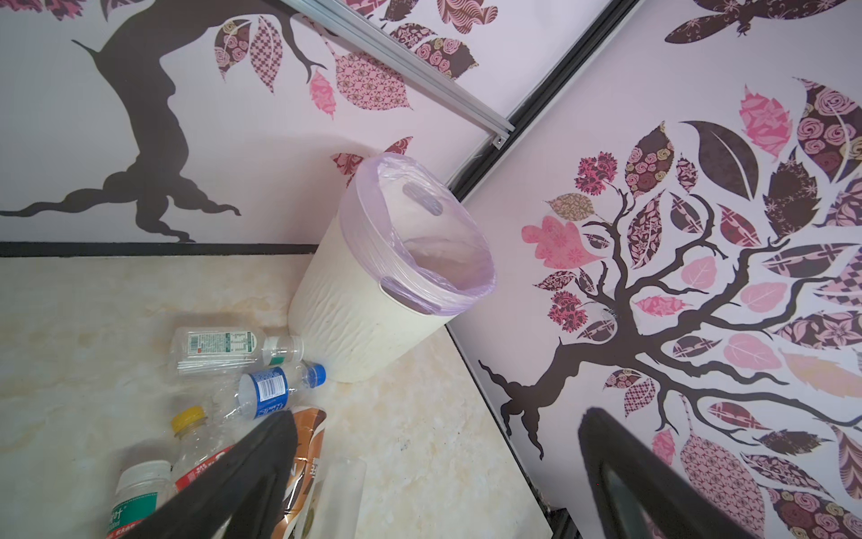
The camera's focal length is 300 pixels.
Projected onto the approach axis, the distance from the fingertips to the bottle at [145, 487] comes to 116 mm.
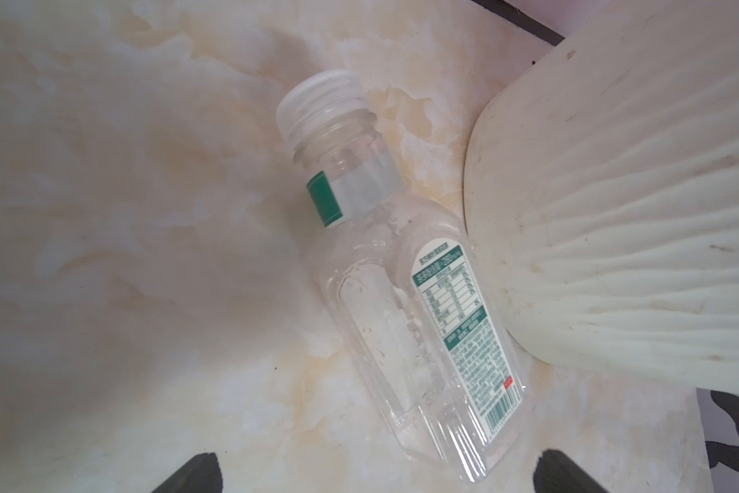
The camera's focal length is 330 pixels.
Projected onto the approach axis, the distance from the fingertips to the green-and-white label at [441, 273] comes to 58 mm.
